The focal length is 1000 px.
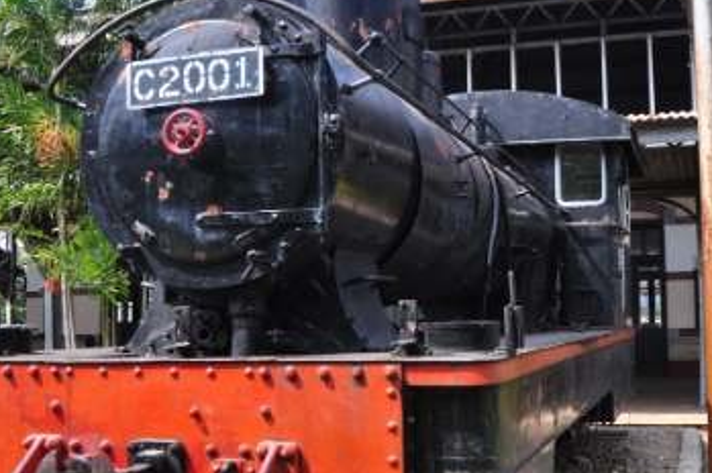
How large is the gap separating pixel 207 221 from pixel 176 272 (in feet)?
1.01

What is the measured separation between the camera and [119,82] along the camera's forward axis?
14.3ft

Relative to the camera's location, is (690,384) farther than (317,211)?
Yes

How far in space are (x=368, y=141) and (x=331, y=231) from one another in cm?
44

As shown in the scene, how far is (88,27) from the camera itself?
33.3 feet

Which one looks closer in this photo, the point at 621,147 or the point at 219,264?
the point at 219,264

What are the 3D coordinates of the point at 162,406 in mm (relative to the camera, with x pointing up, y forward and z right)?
(-646, 3822, -734)

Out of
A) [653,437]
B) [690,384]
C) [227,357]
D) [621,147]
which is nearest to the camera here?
[227,357]

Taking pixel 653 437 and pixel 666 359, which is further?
pixel 666 359

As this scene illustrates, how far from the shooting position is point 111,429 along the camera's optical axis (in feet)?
12.8

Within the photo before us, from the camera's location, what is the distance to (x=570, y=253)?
821 cm

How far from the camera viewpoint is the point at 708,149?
663 centimetres

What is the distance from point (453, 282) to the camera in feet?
18.9

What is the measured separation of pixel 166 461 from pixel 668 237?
51.1 ft

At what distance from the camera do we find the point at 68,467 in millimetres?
3722

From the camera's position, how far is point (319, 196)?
3.95 metres

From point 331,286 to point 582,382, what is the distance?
222 centimetres

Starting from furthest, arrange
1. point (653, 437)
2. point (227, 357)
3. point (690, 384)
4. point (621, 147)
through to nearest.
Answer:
point (690, 384), point (653, 437), point (621, 147), point (227, 357)

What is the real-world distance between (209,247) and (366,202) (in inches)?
26.5

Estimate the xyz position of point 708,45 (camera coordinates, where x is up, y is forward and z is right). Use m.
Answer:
(1.27, 6.64, 2.35)

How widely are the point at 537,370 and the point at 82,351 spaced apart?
218 centimetres

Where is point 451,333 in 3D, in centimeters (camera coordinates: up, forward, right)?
(-36, 372, 36)

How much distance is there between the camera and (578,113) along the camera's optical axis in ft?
27.2
